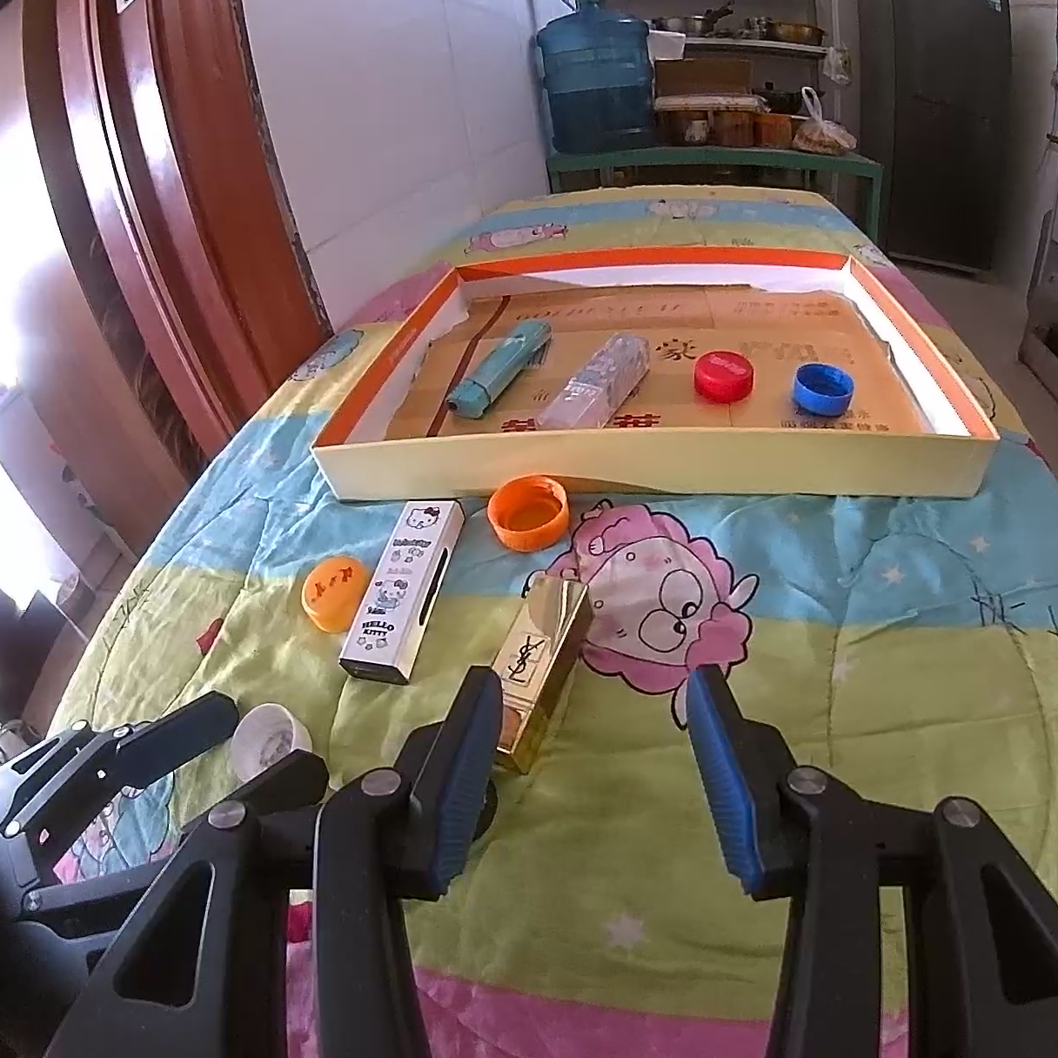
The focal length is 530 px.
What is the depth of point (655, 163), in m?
1.009
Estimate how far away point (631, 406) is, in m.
0.254
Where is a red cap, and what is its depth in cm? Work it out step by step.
Pixel: (722, 374)
Endpoints: (694, 377), (753, 377)
Size in pixels = 753 - 694 = 59 px
Physical size ~ 2.9 cm
Depth = focal length * physical size / size in pixels = 530 * 2.9 / 59 = 26.1 cm
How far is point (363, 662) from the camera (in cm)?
16.3
